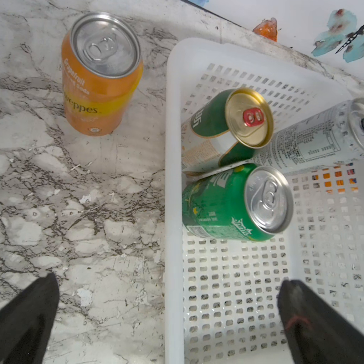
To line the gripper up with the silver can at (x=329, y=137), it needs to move 15.5 cm to the right.
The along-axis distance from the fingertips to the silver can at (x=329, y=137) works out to 15.1 cm.
